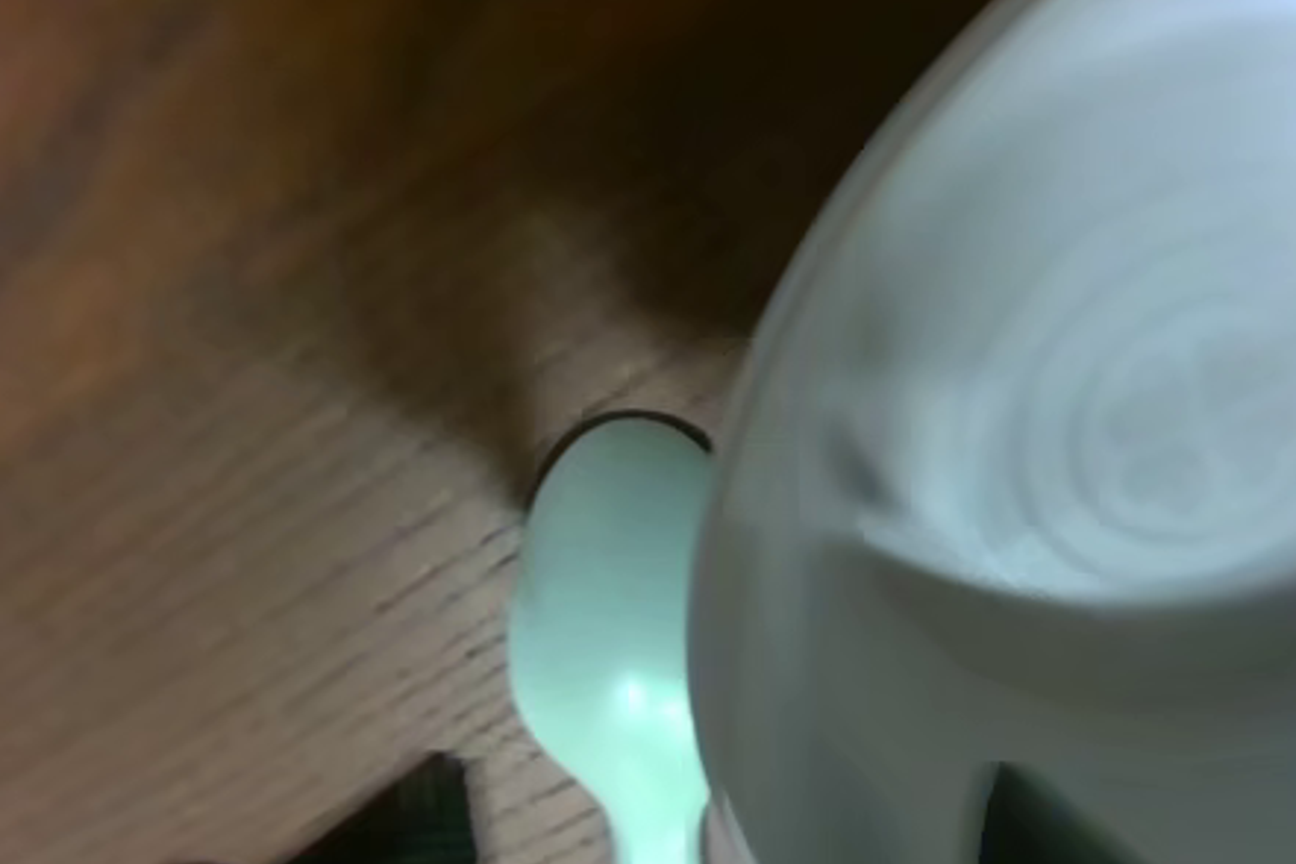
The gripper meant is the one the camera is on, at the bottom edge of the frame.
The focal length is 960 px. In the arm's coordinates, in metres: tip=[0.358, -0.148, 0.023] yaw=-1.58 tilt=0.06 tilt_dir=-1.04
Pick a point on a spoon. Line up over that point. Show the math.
Spoon: at (600, 589)
Where the gripper would land: (703, 684)
Gap right in the picture ≈ -0.012 m
Gap up in the picture ≈ 0.013 m
Picture right, in the arm's axes = (cos(yaw), sin(yaw)) = (cos(-1.58), sin(-1.58)) = (-0.009, -1.000)
Picture up, in the arm's axes = (-sin(yaw), cos(yaw)) = (1.000, -0.009)
Move = gap right × picture right + gap up × picture up = -0.012 × (-0.009, -1.000) + 0.013 × (1.000, -0.009) = (0.013, 0.012) m
New position = tip + move = (0.358, -0.148) + (0.013, 0.012) = (0.371, -0.136) m
Length of the move = √(0.013² + 0.012²) = 0.018 m
Lined up to begin with (within 0.02 m)? 0.018 < 0.02, so yes
